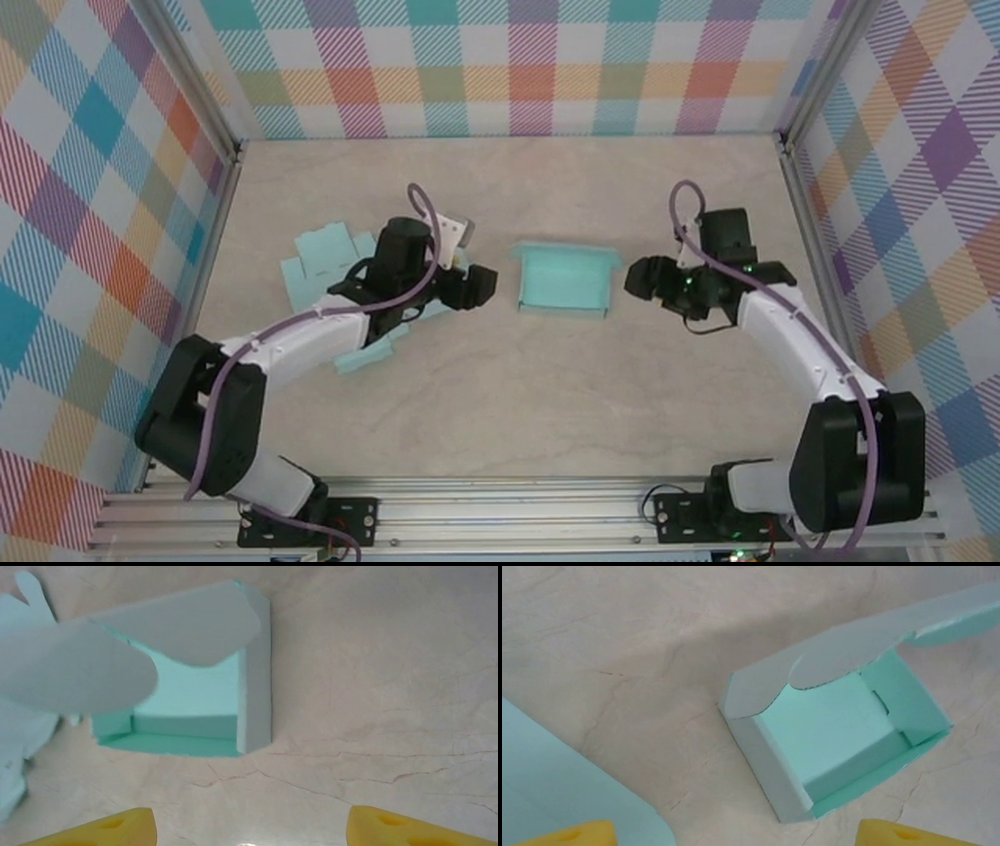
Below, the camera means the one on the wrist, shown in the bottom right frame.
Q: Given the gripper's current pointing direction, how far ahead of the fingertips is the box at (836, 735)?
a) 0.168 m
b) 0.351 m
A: a) 0.168 m
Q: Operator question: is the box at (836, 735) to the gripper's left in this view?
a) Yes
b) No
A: b) No
